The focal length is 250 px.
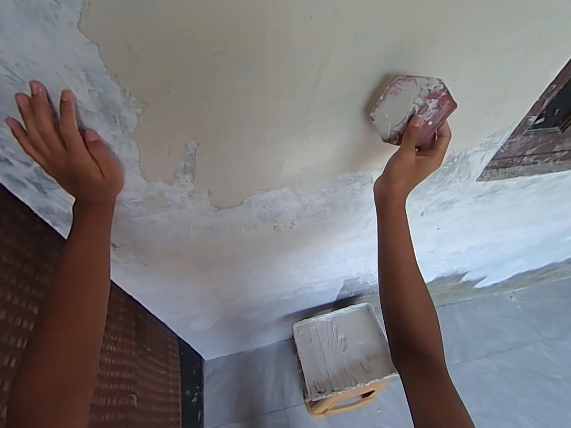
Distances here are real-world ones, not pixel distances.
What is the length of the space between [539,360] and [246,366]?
153.6cm

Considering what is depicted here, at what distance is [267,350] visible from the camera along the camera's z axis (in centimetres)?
138.3

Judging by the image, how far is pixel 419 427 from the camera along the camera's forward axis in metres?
0.31

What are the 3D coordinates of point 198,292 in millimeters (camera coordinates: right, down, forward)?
(-281, 252, 810)

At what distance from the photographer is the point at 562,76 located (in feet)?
1.52

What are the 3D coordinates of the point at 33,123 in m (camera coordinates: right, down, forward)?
(-0.305, -0.110, 0.305)

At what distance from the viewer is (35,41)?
0.857 ft

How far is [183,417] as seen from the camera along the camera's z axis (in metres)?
1.26

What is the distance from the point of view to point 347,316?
3.462ft

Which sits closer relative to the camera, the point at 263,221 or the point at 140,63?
the point at 140,63

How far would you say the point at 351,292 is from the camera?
3.445 feet

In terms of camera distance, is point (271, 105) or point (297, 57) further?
point (271, 105)

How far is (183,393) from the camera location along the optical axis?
1.31 metres

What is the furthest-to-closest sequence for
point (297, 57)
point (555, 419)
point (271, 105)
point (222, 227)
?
point (555, 419)
point (222, 227)
point (271, 105)
point (297, 57)

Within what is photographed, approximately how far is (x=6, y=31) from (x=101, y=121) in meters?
0.11

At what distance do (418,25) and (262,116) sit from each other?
0.23 m

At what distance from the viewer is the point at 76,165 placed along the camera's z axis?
1.115 ft

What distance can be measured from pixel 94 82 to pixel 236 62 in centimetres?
17.0

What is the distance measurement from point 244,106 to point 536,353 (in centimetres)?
192.1

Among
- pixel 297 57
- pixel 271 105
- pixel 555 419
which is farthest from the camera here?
pixel 555 419

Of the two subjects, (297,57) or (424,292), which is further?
(424,292)

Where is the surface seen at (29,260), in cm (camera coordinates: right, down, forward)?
(-55.7, 10.1, 54.7)

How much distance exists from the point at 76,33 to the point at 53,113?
10.1cm
